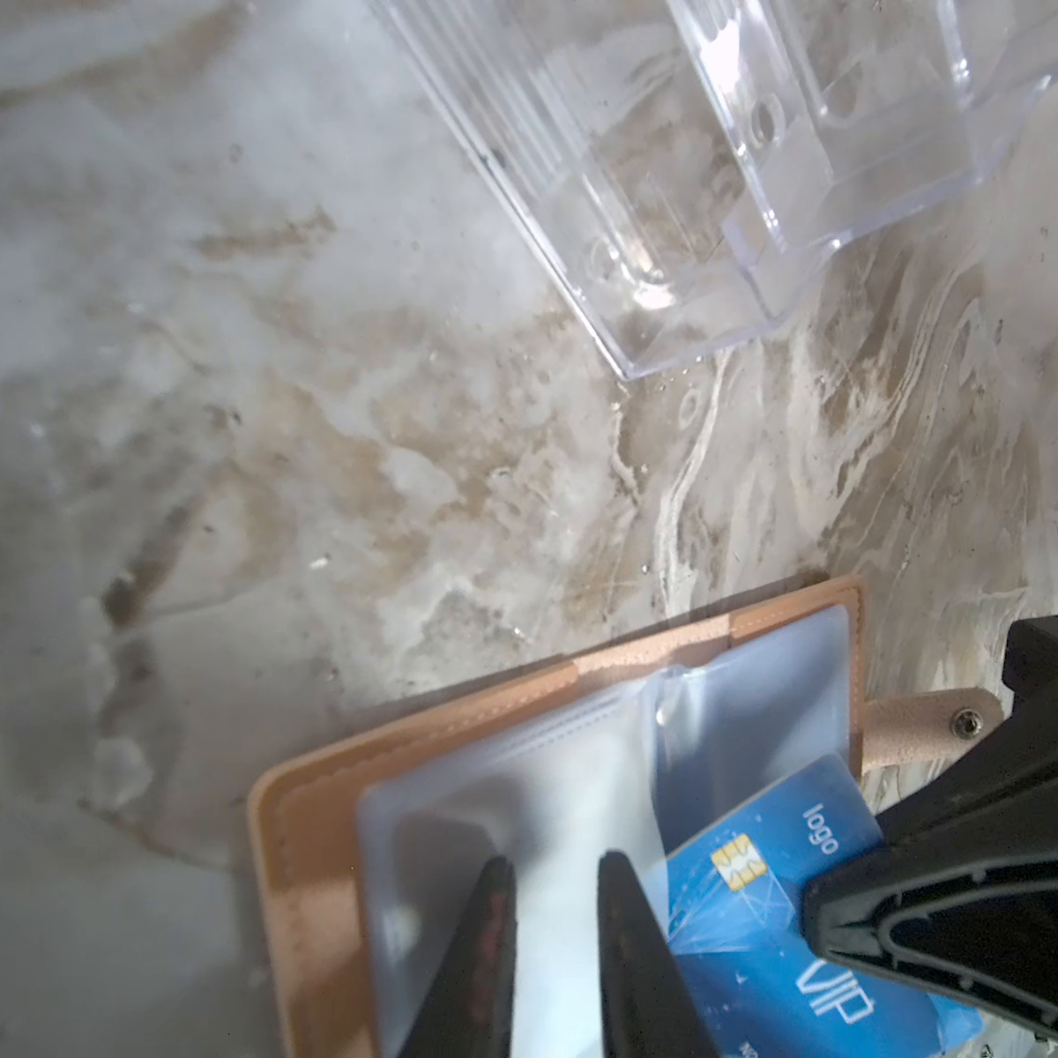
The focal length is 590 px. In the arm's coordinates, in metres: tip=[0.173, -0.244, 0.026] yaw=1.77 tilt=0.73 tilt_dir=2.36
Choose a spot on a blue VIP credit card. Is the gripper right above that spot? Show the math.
Blue VIP credit card: at (786, 1004)
Going straight down, the gripper lands at: (498, 854)
Gap right in the image: about 0.062 m
Gap up in the image: about -0.044 m
Image right, in the arm's axes = (cos(yaw), sin(yaw)) = (cos(1.77), sin(1.77)) = (-0.198, 0.980)
Image up, in the arm's axes = (-sin(yaw), cos(yaw)) = (-0.980, -0.198)
Move = gap right * image right + gap up * image up = 0.062 * (-0.198, 0.980) + (-0.044) * (-0.980, -0.198) = (0.031, 0.069) m
Goal = tip + move = (0.173, -0.244) + (0.031, 0.069) = (0.204, -0.175) m
Distance to move = sqrt(0.031^2 + 0.069^2) = 0.076 m
Lined up (within 0.02 m)? 0.076 >= 0.02, so no
